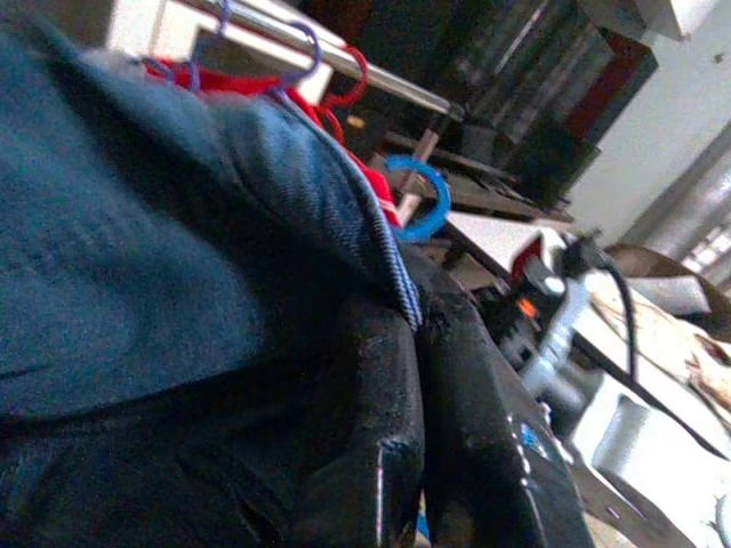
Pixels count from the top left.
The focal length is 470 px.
Input: Distance of the spot at pixel <310, 204> from the lens? Reply in plain English.
Output: Roughly 8.5 cm.
Input: Ranking the spot at pixel <72, 454> and the spot at pixel <473, 320> by distance from the camera, which comes out farther? Reply in plain English.
Output: I think the spot at pixel <72, 454>.
Input: In this picture, how far from the camera is the spot at pixel <379, 309>? Reply in plain English.
Output: Roughly 7.4 cm.
Input: Can you tell how far the spot at pixel <388, 293> is from the camera? Reply in plain English.
Output: The spot at pixel <388, 293> sits about 7.7 cm away.
Input: 6 cm — is the spot at pixel <238, 295> closer than that to the camera? Yes or no?
Output: No.
Input: Range to the spot at pixel <254, 169>? Reply in plain English.
Output: I'd say 9.1 cm.
